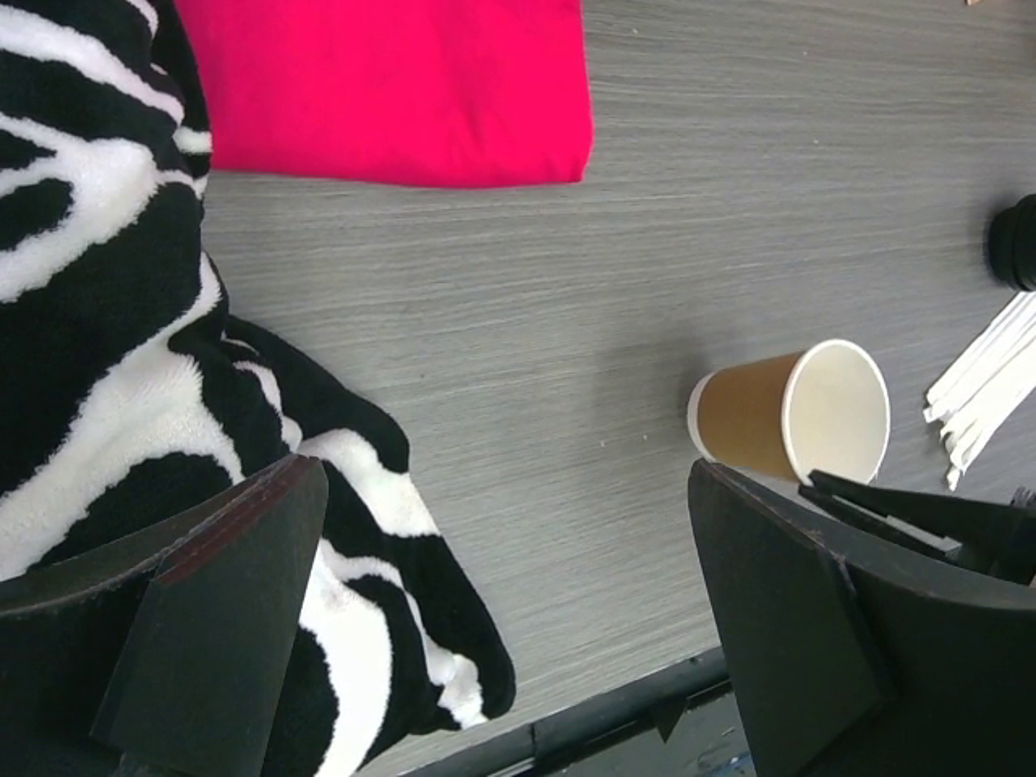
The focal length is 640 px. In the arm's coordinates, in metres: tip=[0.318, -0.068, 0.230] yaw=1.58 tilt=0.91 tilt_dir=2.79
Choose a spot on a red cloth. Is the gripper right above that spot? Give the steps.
Red cloth: pixel (418, 93)
Going straight down, the gripper lands at: (351, 413)
Error right in the picture ≈ 0.036 m
Error up in the picture ≈ 0.165 m
Picture right, in the arm's axes = (cos(yaw), sin(yaw)) = (cos(1.58), sin(1.58)) = (-0.009, 1.000)
Picture up, in the arm's axes = (-sin(yaw), cos(yaw)) = (-1.000, -0.009)
Move = error right × picture right + error up × picture up = 0.036 × (-0.009, 1.000) + 0.165 × (-1.000, -0.009) = (-0.165, 0.035) m
Target = tip + move = (0.318, -0.068) + (-0.165, 0.035) = (0.153, -0.033) m
Distance to move = √((-0.165)² + 0.035²) = 0.169 m
Lined up (within 0.02 m)? 0.169 ≥ 0.02, so no
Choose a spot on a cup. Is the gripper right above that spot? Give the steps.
Cup: pixel (785, 416)
Going straight down, the gripper lands at: (351, 413)
Error right in the picture ≈ 0.211 m
Error up in the picture ≈ -0.003 m
Picture right, in the arm's axes = (cos(yaw), sin(yaw)) = (cos(1.58), sin(1.58)) = (-0.009, 1.000)
Picture up, in the arm's axes = (-sin(yaw), cos(yaw)) = (-1.000, -0.009)
Move = error right × picture right + error up × picture up = 0.211 × (-0.009, 1.000) + (-0.003) × (-1.000, -0.009) = (0.001, 0.211) m
Target = tip + move = (0.318, -0.068) + (0.001, 0.211) = (0.319, 0.143) m
Distance to move = √(0.001² + 0.211²) = 0.211 m
Lined up (within 0.02 m)? 0.211 ≥ 0.02, so no
